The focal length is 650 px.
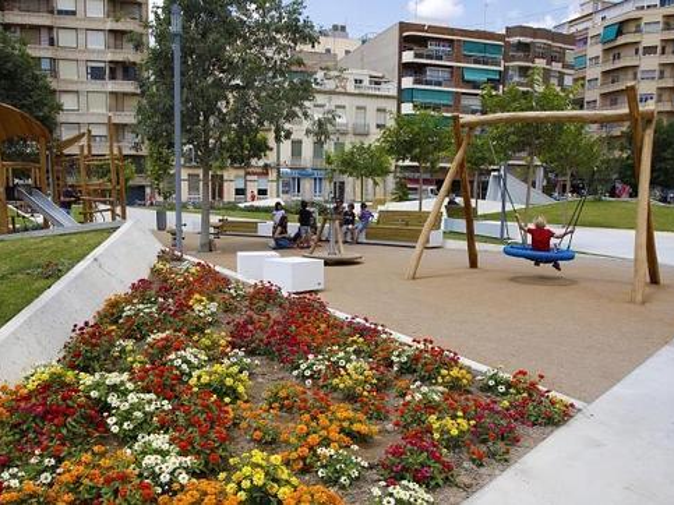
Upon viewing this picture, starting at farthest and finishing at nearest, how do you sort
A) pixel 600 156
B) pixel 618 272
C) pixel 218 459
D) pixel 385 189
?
pixel 385 189
pixel 600 156
pixel 618 272
pixel 218 459

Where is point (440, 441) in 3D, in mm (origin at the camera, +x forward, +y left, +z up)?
(5065, -799, -1467)

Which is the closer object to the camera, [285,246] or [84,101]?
[285,246]

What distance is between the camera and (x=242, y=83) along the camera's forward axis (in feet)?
59.8

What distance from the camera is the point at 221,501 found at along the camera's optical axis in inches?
156

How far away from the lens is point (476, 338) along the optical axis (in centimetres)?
854

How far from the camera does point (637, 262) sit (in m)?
11.3

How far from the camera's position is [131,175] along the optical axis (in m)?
51.2

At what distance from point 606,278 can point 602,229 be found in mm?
17494

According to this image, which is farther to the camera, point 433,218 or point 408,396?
point 433,218

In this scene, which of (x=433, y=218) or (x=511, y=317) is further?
(x=433, y=218)

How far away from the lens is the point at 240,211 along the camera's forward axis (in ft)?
135

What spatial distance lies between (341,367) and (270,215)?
3114 centimetres

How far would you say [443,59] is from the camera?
221 ft

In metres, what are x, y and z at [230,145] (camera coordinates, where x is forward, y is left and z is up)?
(19.10, 3.15, 3.16)

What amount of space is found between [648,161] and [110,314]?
30.7ft

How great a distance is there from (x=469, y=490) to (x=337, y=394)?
1.91 metres

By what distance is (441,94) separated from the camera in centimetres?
6689

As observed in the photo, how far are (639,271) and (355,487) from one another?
851 cm

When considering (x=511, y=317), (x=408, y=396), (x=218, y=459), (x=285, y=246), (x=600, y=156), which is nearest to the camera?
(x=218, y=459)

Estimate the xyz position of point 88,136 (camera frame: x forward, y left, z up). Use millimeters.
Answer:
(16872, 6558, 3076)

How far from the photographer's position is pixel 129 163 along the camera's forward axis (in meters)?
51.9

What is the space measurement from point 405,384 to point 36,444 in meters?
3.25
